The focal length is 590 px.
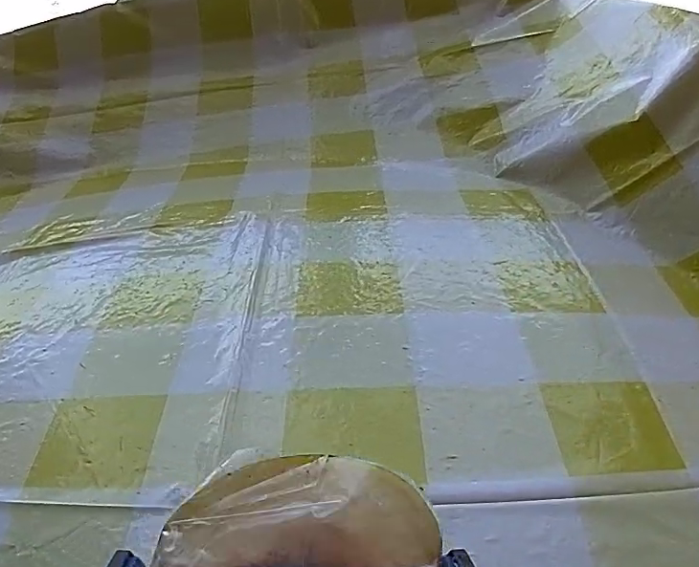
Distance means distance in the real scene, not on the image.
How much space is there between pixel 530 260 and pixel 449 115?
22.0 cm

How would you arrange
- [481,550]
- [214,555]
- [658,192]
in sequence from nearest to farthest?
[214,555], [481,550], [658,192]

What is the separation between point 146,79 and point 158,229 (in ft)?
0.93

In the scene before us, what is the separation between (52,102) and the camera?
1.936 ft

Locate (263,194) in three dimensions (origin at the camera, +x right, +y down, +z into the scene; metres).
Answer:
(-0.064, -0.070, 0.451)

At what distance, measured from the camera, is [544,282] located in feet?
1.09

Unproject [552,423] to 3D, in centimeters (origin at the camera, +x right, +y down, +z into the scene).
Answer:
(8.7, 5.6, 23.7)

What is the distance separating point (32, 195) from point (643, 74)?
54.8 cm

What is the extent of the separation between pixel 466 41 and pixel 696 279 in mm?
355

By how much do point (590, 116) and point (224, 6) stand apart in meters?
0.41

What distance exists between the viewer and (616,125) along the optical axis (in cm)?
39.3

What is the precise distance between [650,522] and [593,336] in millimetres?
116

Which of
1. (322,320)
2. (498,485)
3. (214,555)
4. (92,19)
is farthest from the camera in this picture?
(92,19)

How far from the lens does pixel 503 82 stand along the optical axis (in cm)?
52.2

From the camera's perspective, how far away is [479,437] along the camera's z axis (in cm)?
23.1

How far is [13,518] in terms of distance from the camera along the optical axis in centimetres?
19.8

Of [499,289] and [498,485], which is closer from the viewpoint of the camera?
[498,485]

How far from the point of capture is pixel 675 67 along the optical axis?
14.25 inches

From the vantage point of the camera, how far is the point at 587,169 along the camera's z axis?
411 mm

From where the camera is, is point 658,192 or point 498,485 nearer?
point 498,485

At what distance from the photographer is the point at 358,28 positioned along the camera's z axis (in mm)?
614

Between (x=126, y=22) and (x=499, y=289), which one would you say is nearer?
(x=499, y=289)

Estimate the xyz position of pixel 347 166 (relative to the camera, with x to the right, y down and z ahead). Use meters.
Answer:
(-0.001, -0.100, 0.495)
